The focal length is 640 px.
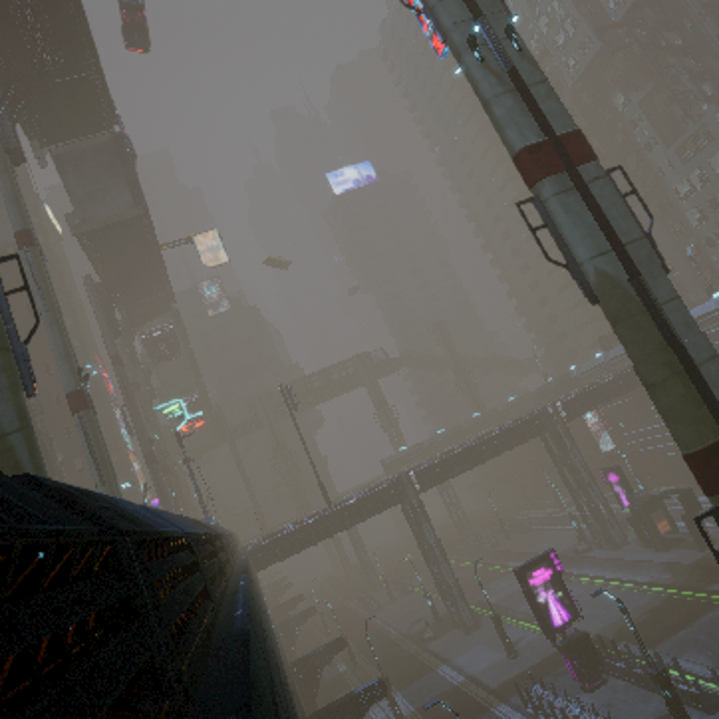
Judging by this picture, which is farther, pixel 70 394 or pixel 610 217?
pixel 70 394

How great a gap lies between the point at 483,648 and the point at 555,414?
18.9 m

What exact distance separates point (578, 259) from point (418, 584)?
65514 millimetres

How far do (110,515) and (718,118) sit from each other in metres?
68.1

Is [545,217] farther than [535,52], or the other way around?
[535,52]

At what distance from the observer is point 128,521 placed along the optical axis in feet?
21.0

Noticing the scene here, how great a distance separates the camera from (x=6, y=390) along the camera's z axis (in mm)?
13543

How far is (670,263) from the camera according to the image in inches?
2727

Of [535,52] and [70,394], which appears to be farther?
[535,52]

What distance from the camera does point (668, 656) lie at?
31910 millimetres

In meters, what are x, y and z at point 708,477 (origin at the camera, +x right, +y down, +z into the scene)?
(8.42, 2.76, 15.86)

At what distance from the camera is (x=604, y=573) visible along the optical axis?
160 feet

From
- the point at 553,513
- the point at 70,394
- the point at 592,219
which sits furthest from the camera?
the point at 553,513

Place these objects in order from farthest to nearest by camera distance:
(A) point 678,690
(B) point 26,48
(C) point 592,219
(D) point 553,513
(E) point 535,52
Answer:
(D) point 553,513 > (E) point 535,52 > (B) point 26,48 > (A) point 678,690 > (C) point 592,219

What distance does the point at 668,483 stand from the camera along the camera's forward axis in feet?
212

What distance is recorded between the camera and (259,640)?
33.3ft

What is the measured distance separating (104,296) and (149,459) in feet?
49.8

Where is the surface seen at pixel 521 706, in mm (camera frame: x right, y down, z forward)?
(7902, 16752, 33091)

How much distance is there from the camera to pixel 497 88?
17693 mm

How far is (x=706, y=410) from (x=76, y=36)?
3582 centimetres

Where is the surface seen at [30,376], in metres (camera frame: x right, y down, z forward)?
(-7.28, 0.31, 14.04)

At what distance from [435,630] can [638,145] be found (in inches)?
2097

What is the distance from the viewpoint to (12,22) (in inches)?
1231
